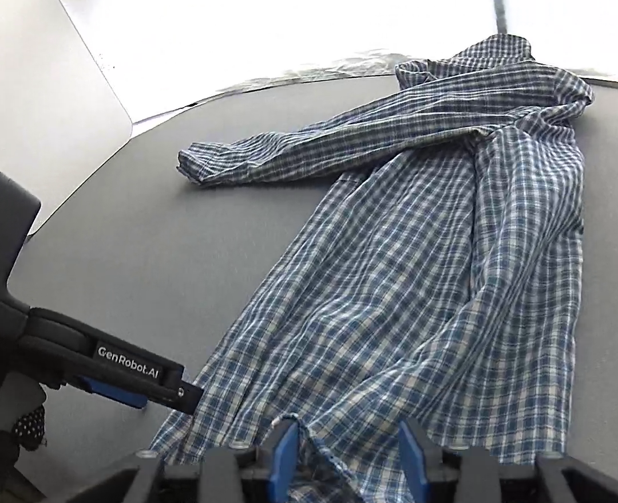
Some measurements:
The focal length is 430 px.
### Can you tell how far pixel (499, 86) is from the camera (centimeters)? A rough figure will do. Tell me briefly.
The camera is 42 cm from pixel (499, 86).

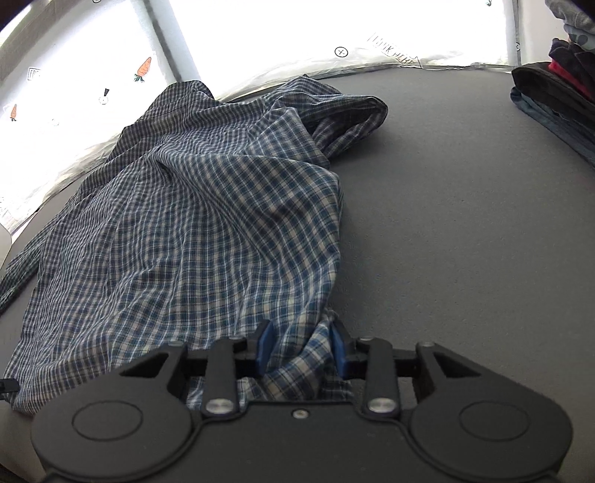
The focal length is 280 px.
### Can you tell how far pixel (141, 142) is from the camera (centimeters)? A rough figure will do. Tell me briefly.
The camera is 44 cm from pixel (141, 142).

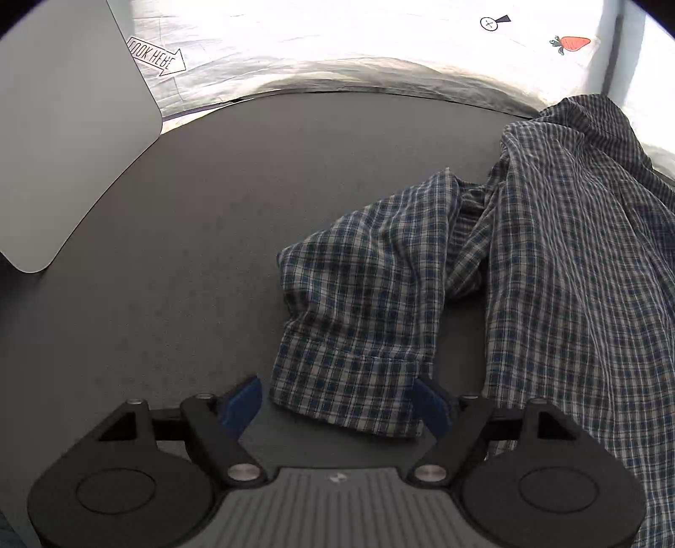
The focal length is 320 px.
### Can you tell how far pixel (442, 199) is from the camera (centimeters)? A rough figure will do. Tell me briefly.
The camera is 22 cm from pixel (442, 199).

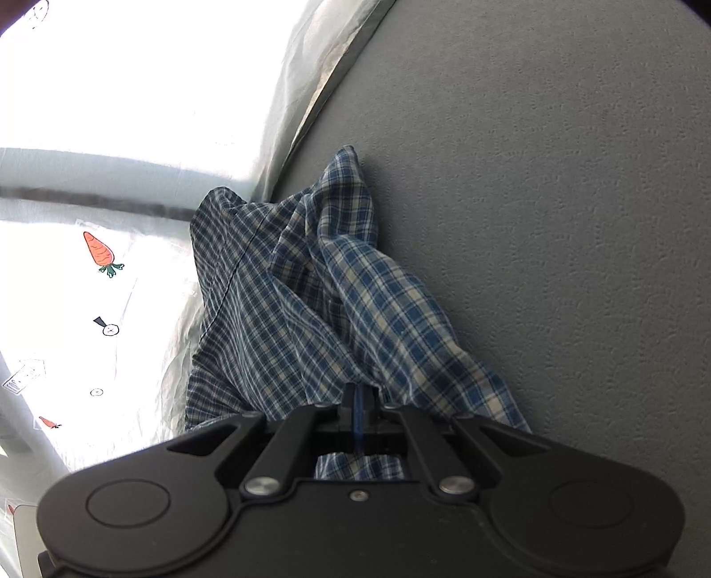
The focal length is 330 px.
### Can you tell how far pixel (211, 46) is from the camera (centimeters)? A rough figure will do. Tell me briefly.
The camera is 18 cm from pixel (211, 46).

